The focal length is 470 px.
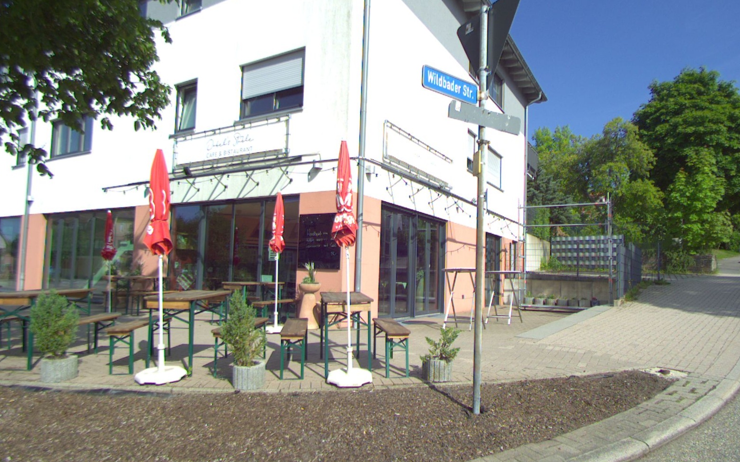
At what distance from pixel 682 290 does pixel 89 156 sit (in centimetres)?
1707

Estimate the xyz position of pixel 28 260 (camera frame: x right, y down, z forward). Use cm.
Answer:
(-1089, 90, 1498)

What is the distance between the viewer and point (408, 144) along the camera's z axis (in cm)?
1062

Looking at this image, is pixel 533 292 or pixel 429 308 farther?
pixel 533 292

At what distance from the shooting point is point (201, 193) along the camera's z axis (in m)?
10.8

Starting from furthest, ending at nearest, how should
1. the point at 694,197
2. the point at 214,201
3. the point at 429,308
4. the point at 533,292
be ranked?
the point at 694,197
the point at 533,292
the point at 429,308
the point at 214,201

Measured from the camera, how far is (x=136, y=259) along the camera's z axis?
38.9 feet

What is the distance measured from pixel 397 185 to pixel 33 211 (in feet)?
40.3

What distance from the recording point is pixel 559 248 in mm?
24376

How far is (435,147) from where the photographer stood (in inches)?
473

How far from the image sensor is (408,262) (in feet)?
36.4

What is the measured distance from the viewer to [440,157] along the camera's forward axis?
39.8 ft

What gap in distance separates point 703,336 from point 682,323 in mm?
1160

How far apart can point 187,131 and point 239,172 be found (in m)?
2.14

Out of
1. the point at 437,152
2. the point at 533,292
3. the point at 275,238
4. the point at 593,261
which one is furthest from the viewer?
the point at 593,261

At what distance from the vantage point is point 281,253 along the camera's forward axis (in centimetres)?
782

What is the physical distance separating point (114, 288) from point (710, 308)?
44.0 feet

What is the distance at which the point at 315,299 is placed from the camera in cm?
832

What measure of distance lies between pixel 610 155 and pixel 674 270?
7753mm

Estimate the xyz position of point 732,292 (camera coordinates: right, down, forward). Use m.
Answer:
(9.67, 1.57, 12.39)

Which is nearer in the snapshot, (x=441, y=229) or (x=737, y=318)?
(x=737, y=318)

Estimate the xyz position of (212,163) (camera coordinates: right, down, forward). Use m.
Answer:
(-3.53, -1.44, 10.54)

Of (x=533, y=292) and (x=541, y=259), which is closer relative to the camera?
(x=533, y=292)
